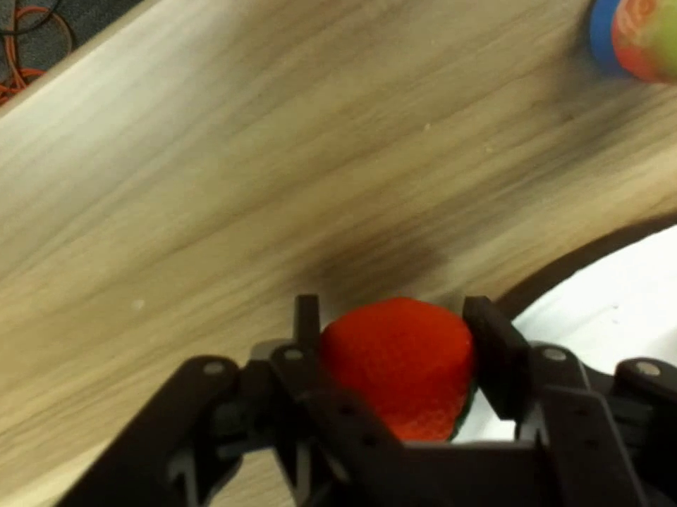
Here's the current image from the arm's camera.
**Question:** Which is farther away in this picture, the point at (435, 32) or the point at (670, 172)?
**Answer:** Depth comparison of the point at (435, 32) and the point at (670, 172): the farther is the point at (670, 172).

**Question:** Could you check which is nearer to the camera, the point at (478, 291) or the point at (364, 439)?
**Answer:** Comparing how far the point at (478, 291) and the point at (364, 439) are from the camera, the nearer is the point at (364, 439).

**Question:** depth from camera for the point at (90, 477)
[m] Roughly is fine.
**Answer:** The point at (90, 477) appears at a camera distance of 0.08 metres.

